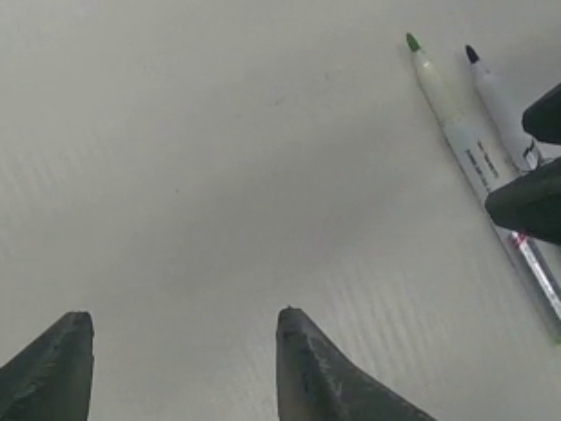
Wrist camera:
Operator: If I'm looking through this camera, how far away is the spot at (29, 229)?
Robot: 21.9 cm.
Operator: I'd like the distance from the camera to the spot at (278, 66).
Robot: 24.7 cm.
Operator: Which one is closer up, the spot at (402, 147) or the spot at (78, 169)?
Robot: The spot at (78, 169).
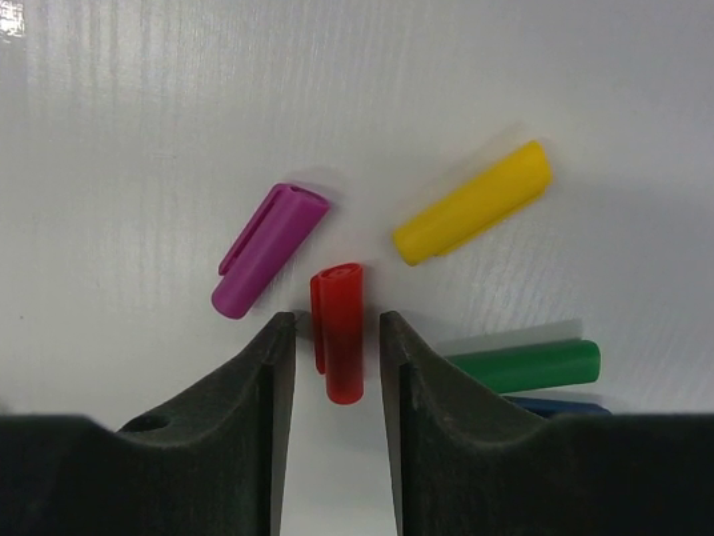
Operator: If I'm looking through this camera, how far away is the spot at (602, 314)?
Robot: 14.8 cm.
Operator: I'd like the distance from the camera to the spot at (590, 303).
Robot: 14.7 cm.
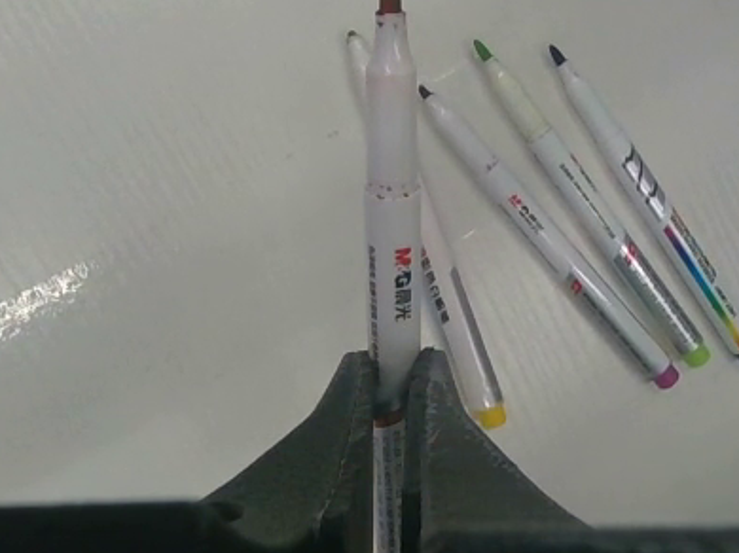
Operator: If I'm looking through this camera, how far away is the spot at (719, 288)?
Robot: 24.6 cm.
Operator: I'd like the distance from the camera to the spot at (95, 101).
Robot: 20.7 cm.
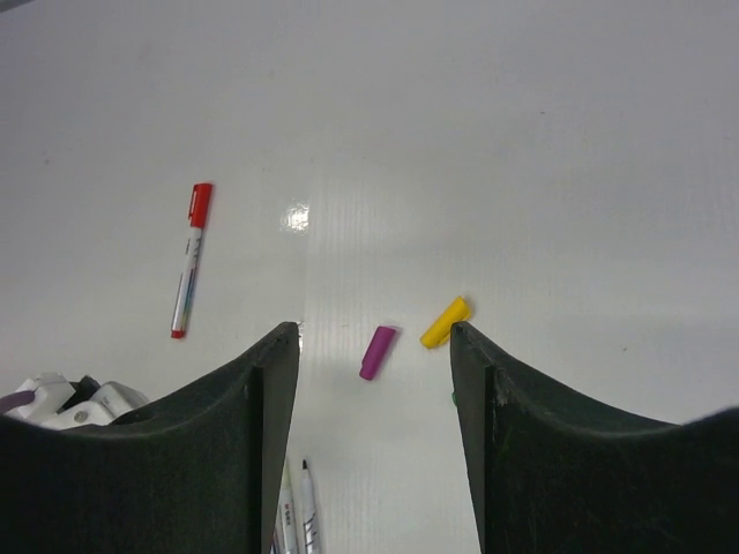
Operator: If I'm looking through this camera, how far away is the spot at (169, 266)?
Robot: 42.1 cm.
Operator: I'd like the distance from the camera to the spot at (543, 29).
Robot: 31.0 cm.
